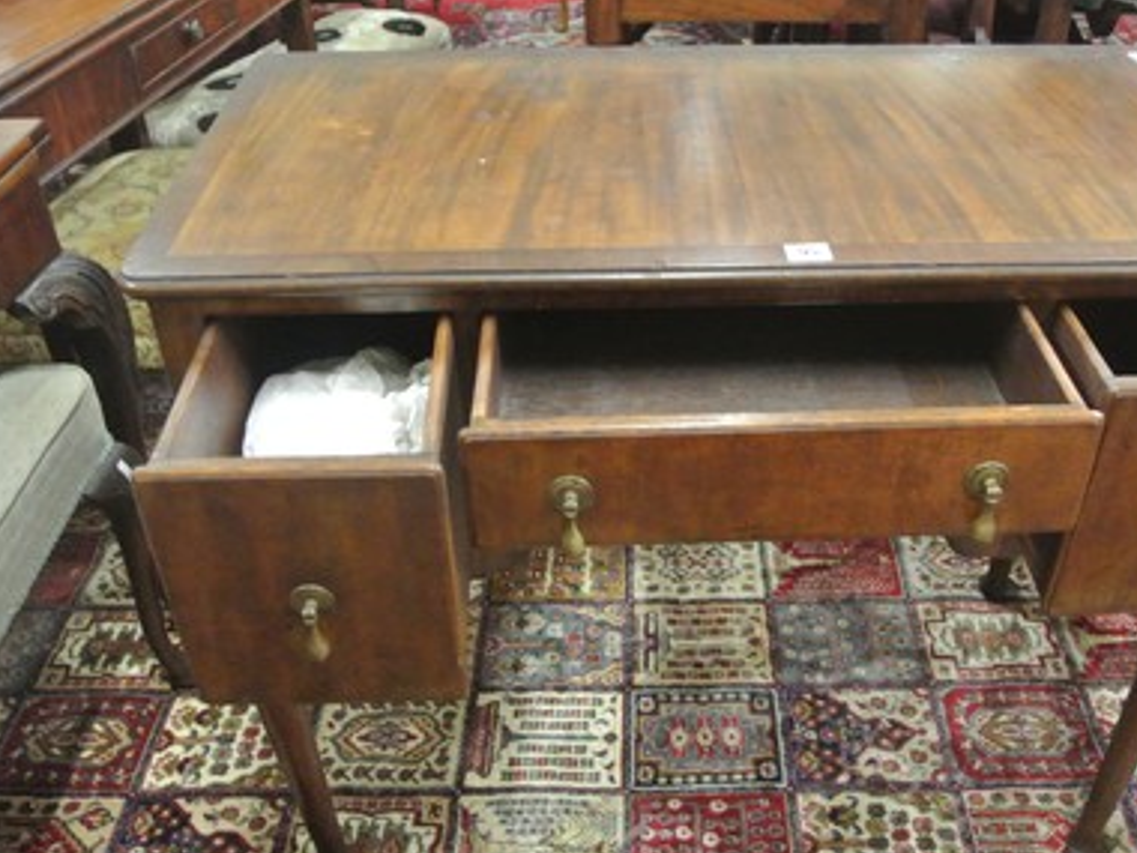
I'd like the real length of the open drawer located at (773, 423), please.
The real-world length of the open drawer located at (773, 423) comes to approximately 475 millimetres.
